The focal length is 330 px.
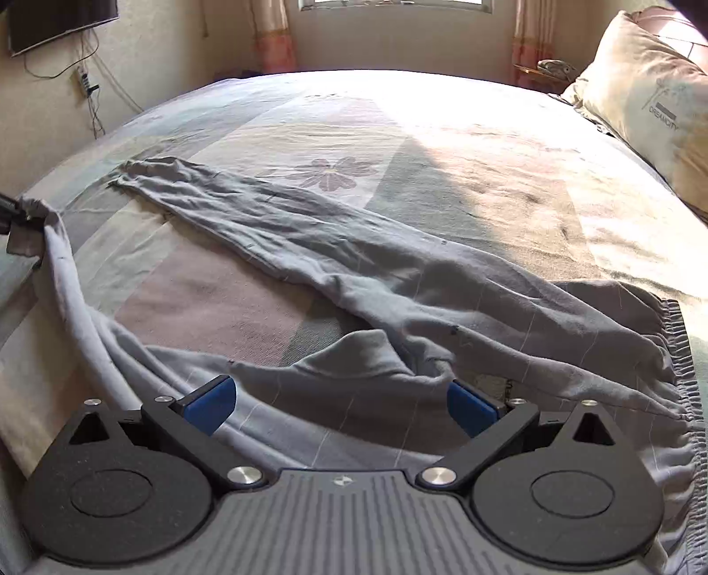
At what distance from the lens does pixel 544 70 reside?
1.117 m

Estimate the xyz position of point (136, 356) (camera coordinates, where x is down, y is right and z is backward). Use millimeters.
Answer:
(39, -155, -211)

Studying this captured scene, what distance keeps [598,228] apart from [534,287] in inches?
7.68

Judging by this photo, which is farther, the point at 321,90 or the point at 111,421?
the point at 321,90

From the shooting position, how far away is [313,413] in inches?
6.74

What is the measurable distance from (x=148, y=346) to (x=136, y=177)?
410mm

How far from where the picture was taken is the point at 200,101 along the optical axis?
0.928m

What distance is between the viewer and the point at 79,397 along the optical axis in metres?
0.188

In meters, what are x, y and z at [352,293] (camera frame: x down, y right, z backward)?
(-0.007, 0.006, -0.220)

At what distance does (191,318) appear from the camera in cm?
23.6

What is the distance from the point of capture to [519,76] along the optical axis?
5.030ft

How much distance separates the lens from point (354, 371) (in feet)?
0.538

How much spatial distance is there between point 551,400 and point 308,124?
0.579m

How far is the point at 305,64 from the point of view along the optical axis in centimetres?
204.7

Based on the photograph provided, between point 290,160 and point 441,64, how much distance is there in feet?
7.008

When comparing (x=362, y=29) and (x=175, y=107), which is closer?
(x=175, y=107)

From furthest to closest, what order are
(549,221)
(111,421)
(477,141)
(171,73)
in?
(171,73)
(477,141)
(549,221)
(111,421)

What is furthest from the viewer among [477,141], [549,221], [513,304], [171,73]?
[171,73]

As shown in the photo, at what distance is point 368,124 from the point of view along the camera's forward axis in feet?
1.693

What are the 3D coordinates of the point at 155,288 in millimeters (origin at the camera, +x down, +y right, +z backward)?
(-14, -169, -264)

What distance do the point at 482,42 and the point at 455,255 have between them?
2365mm

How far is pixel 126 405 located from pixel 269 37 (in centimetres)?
264.9

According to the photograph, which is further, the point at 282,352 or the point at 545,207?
the point at 545,207
